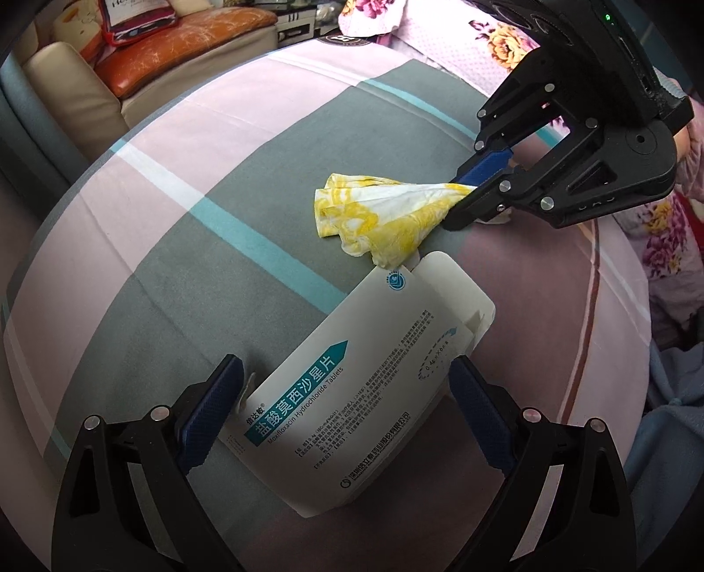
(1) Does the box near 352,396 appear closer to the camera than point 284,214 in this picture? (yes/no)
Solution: yes
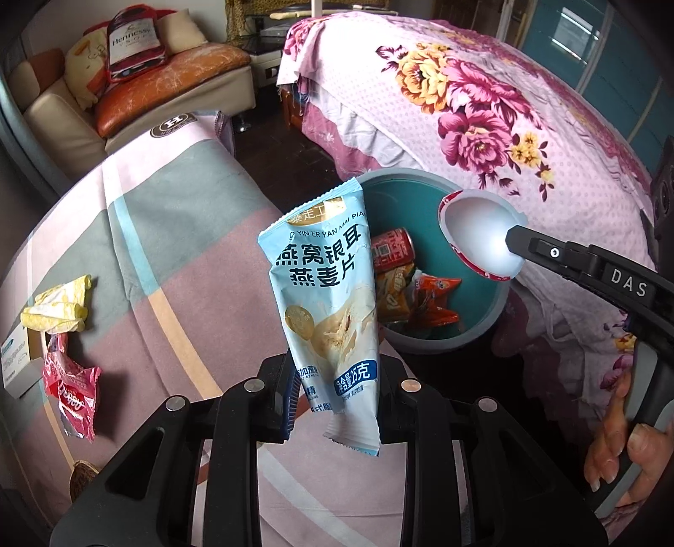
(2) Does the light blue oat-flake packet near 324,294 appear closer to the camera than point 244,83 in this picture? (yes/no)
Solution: yes
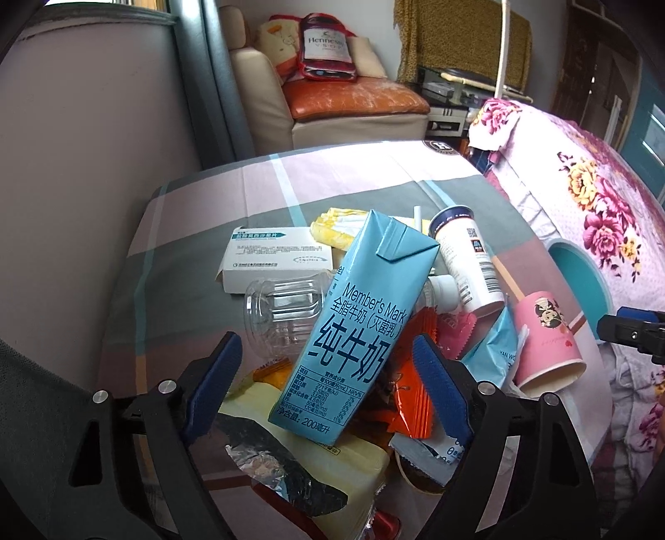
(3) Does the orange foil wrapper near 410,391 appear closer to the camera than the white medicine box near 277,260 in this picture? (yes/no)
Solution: yes
